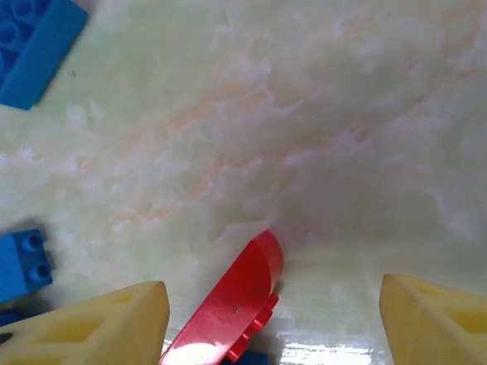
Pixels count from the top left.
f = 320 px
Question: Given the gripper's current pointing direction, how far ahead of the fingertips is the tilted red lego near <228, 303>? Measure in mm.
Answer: 19 mm along the approach axis.

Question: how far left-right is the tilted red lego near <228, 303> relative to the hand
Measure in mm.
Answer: 17 mm left, more or less.

